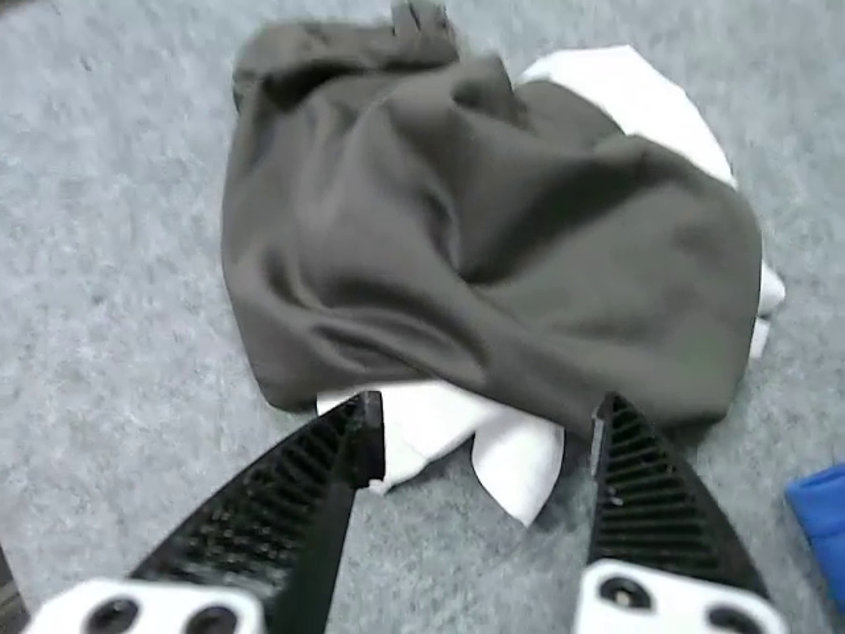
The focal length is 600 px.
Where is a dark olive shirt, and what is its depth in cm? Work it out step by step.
Position in the image: (462, 252)
Endpoints: (222, 208), (761, 254)
Apparent size = √((761 - 222)² + (254 - 208)²) = 541 px
Physical size ≈ 23.8 cm
Distance = focal length · physical size / apparent size = 600 · 23.8 / 541 = 26.4 cm
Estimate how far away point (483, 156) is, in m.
0.235
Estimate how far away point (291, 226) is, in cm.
27.0
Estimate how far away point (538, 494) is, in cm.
23.0
